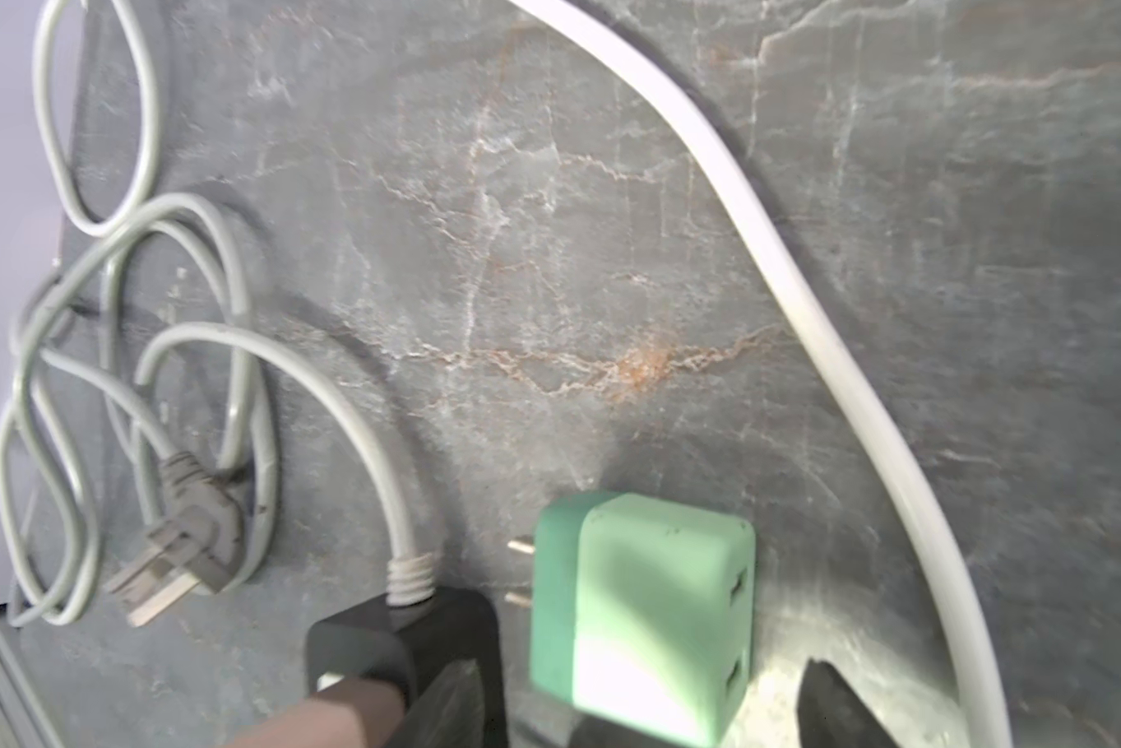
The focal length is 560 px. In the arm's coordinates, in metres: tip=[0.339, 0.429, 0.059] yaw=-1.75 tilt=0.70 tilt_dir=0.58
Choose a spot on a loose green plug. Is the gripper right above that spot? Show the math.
Loose green plug: pixel (660, 620)
Where the gripper would land: (674, 652)
Error right in the image ≈ -0.003 m
Error up in the image ≈ 0.006 m
Image right, in the arm's axes = (cos(yaw), sin(yaw)) = (cos(-1.75), sin(-1.75)) = (-0.178, -0.984)
Image up, in the arm's axes = (-sin(yaw), cos(yaw)) = (0.984, -0.178)
Move = error right * image right + error up * image up = -0.003 * (-0.178, -0.984) + 0.006 * (0.984, -0.178) = (0.006, 0.002) m
Goal = tip + move = (0.339, 0.429) + (0.006, 0.002) = (0.345, 0.431) m
Distance to move = sqrt(0.006^2 + 0.002^2) = 0.006 m
Lined up (within 0.02 m)? 0.006 < 0.02, so yes
